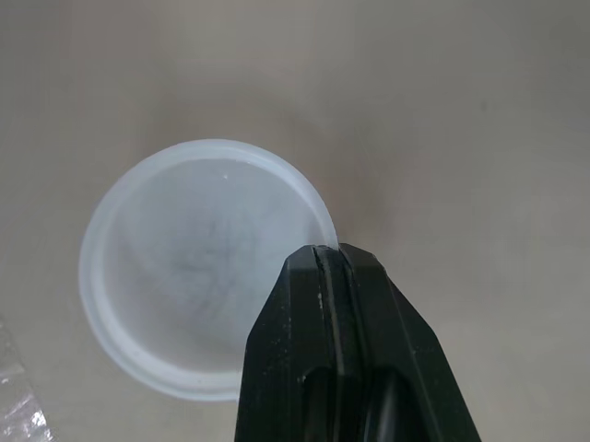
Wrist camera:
Q1. Along the viewing direction, how far away is pixel 149,191?
1) 9.8 cm
2) 6.1 cm
A1. 1

Q2. camera to pixel 200,259 distance pls
1) 26.7 cm
2) 10.2 cm
3) 43.1 cm
4) 16.5 cm
A2. 2

Q3. distance from camera to pixel 162,254?
1) 10.1 cm
2) 19.1 cm
3) 5.3 cm
A3. 1

Q4. So how far is pixel 273,151 from pixel 200,259?
1) 4.1 cm
2) 2.8 cm
3) 8.5 cm
4) 5.9 cm
A4. 1

Q5. For this image, determine the depth of pixel 262,151.
1) 9.8 cm
2) 3.1 cm
3) 5.5 cm
4) 1.8 cm
A5. 1

